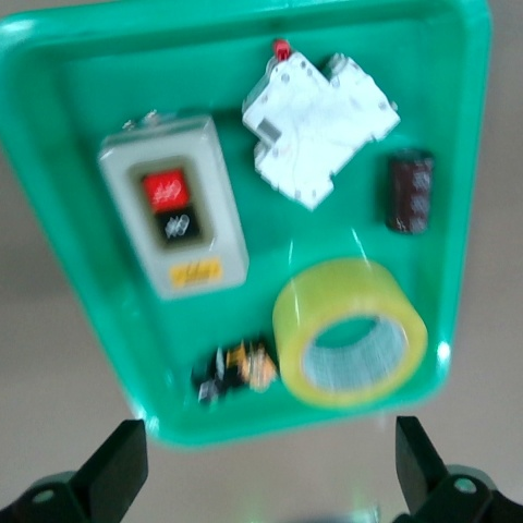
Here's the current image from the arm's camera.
direction to move the green tray at 62,75 to reach the tape, left or right: right
In distance from the camera, the tape compared with the green tray at 62,75 is farther.
The vertical direction in the image that takes the gripper away from the green tray at 62,75 is down.
